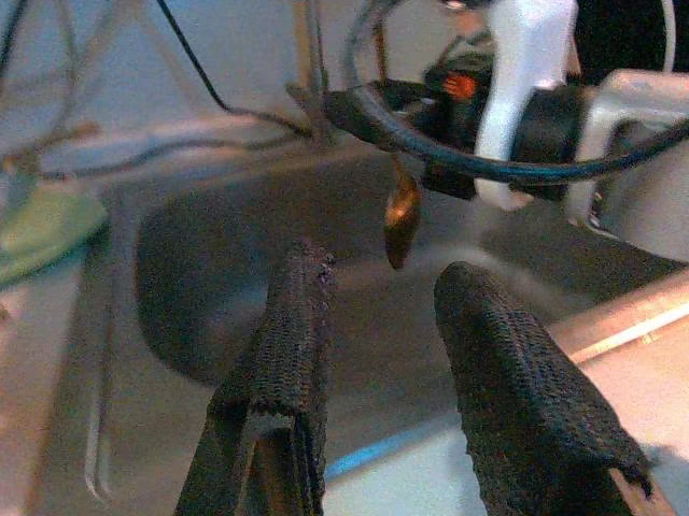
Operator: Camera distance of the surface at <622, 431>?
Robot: I'd say 59 millimeters.
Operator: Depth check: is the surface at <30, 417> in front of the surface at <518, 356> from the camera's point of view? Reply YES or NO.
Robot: NO
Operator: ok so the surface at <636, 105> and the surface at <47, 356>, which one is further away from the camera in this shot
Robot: The surface at <47, 356> is deeper.
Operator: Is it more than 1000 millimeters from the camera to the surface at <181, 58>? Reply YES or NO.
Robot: NO
